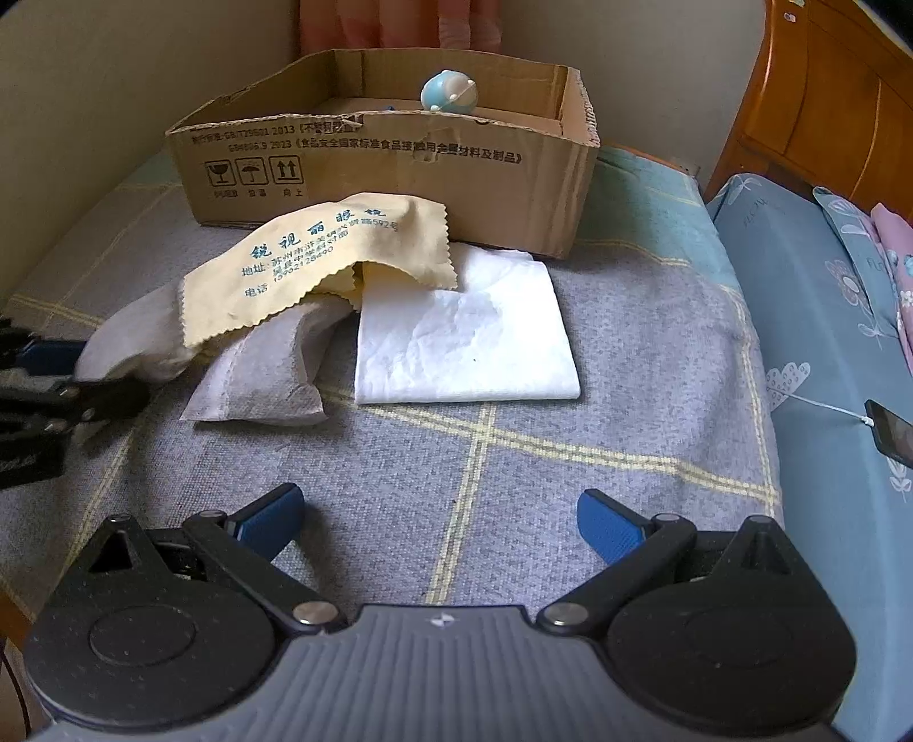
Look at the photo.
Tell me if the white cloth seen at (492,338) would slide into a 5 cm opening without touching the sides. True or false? False.
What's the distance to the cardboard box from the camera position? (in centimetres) 18.8 cm.
